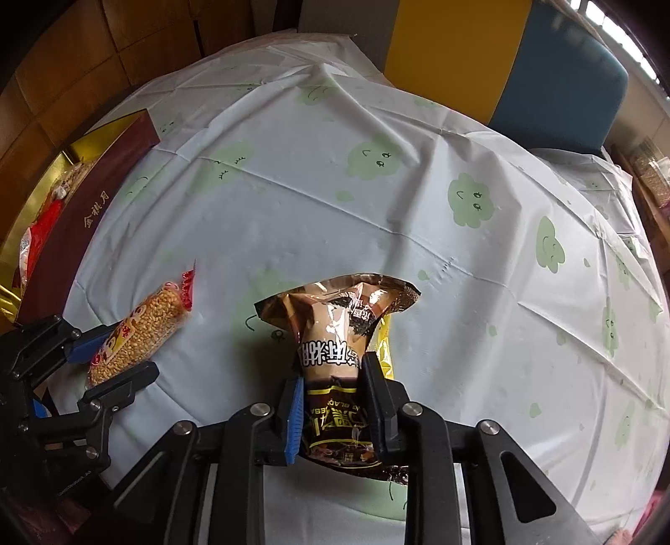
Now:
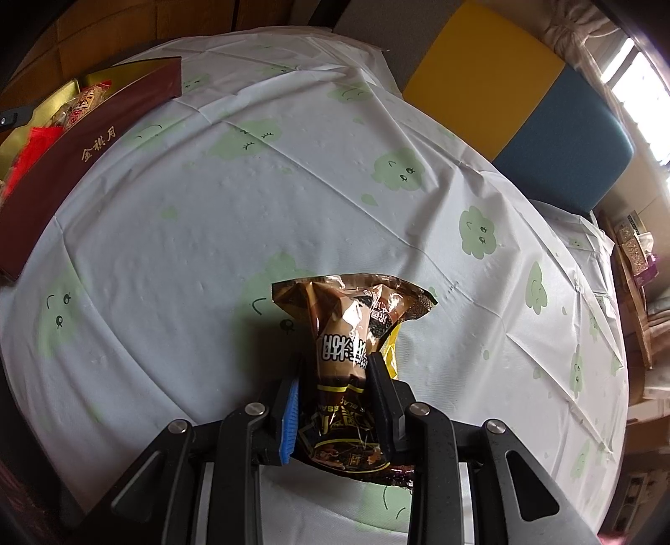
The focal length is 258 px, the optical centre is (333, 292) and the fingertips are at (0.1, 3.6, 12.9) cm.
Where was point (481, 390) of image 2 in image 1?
[491, 369]
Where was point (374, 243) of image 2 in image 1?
[354, 239]
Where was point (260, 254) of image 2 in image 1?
[246, 274]
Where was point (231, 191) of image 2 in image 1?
[214, 223]
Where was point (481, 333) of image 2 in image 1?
[484, 308]
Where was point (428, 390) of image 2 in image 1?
[427, 377]
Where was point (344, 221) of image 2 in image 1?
[322, 225]
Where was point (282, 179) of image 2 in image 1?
[257, 199]
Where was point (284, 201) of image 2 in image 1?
[262, 219]
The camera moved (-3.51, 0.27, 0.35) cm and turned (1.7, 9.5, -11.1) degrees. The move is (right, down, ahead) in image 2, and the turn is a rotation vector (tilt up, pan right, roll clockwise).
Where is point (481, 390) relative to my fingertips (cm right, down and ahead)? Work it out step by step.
Match in image 1: (491, 369)
Lens distortion: too large to triangulate
Estimated depth ≈ 14.7 cm
Right of the camera ≈ 10.2 cm
Down from the camera ≈ 6.7 cm
Offset = (right, down, depth) - fingertips = (10.2, 6.7, 14.7) - (0.1, 3.6, 12.9) = (10.1, 3.1, 1.8) cm
Between the fingers? no
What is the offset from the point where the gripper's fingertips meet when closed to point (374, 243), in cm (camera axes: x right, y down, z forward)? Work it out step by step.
Match in image 1: (354, 239)
Lens distortion: small
Without the rotation = (354, 239) rotated by (-1.7, -9.5, 11.1) degrees = (320, 248)
Shift in x = 320 - 374 = -54 px
Pixels from centre = 320 - 333 = -13 px
Depth = (focal length × move right - pixels from centre × move ahead) / shift = (258 × (-3.51) - (-13) × 0.35) / (-54) = (-905.58 - (-4.55)) / (-54) = -901.03 / (-54) = 16.7 cm
Right of the camera = (x - centre x) × depth / focal length = (374 - 333) × 16.7 / 258 = 2.7 cm
Down from the camera = (y - centre y) × depth / focal length = (243 - 292) × 16.7 / 258 = -3.2 cm
Offset = (right, down, depth) - fingertips = (2.7, -3.2, 16.7) - (0.1, 3.6, 12.9) = (2.6, -6.8, 3.8) cm
Between the fingers? no
